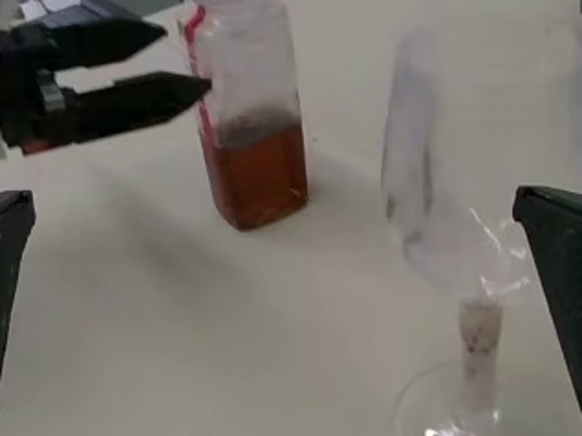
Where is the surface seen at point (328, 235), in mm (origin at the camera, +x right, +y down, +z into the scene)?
(22, 10, 440)

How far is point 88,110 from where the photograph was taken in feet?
1.187

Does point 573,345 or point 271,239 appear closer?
point 573,345

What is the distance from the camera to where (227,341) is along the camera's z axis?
14.89 inches

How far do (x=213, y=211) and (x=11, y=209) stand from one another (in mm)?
377

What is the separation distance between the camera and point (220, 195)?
1.454 feet

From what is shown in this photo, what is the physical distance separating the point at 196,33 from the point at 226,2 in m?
0.023

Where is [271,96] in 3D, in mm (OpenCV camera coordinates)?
(-11, -69, 407)

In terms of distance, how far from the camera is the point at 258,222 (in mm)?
451

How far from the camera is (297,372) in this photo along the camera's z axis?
35.7 centimetres

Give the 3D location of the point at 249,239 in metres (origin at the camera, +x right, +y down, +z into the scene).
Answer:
(-0.025, 0.012, 0.444)

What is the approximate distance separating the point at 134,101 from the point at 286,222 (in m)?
0.131

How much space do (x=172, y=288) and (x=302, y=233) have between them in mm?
86

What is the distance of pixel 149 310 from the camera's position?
400mm

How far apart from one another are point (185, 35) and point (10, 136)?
0.109m

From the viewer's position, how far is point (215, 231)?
45.2 cm

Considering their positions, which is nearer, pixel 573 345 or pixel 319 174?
pixel 573 345

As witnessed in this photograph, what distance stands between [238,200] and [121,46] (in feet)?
0.377

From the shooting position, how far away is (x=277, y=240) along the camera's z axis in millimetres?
441

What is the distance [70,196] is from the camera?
0.495 meters
